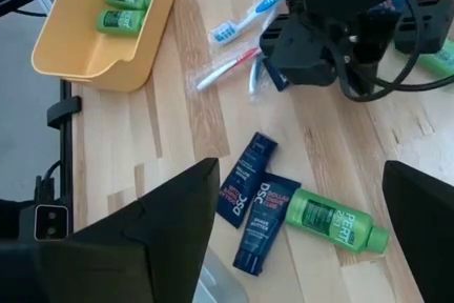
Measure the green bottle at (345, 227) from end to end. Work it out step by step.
Real size ≈ 9.5 cm
Edges: (289, 206), (387, 243)
Apparent size = √((387 − 289)² + (243 − 206)²) = 105 px
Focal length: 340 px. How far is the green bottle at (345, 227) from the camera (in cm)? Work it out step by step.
Distance from the camera = focal length × real size ÷ apparent size = 340 × 9.5 ÷ 105 = 30.8 cm
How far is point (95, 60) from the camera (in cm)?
51.4
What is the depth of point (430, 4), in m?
0.270
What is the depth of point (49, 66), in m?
0.454
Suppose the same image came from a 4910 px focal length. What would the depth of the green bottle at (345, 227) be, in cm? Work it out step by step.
Distance from the camera = focal length × real size ÷ apparent size = 4910 × 9.5 ÷ 105 = 444.2 cm
